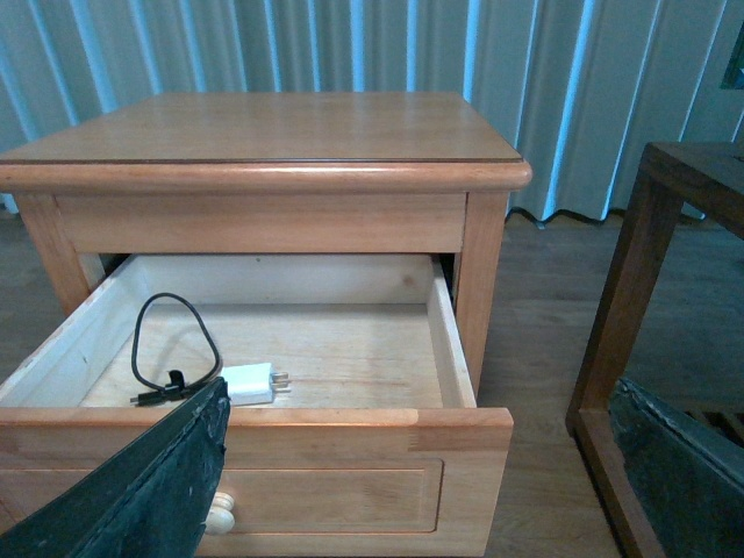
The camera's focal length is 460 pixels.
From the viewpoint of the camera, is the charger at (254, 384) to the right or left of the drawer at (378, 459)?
Left
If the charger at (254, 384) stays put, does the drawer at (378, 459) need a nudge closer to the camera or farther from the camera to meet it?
Farther
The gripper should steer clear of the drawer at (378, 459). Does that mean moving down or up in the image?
Up
